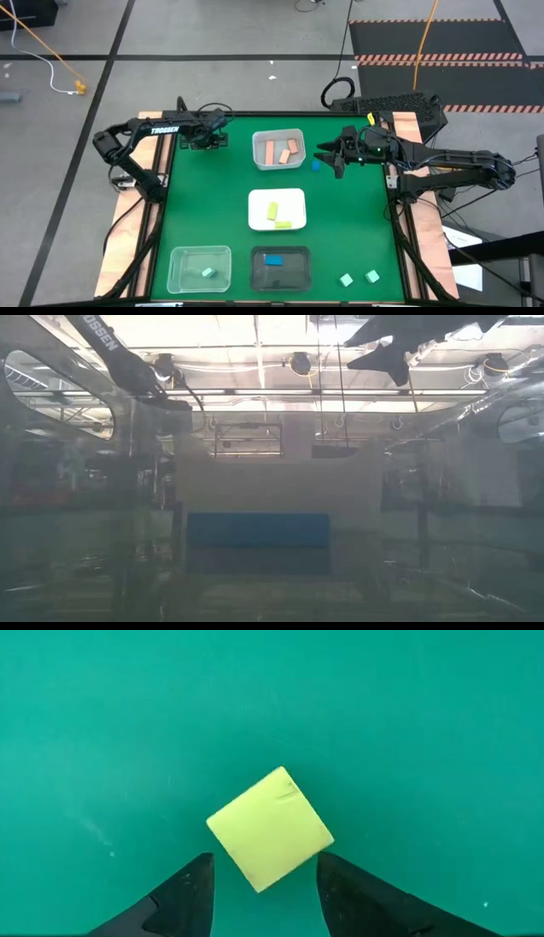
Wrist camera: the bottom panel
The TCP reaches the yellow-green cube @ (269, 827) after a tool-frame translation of 0.1 centimeters to the right, 1.4 centimeters up and 0.4 centimeters forward.
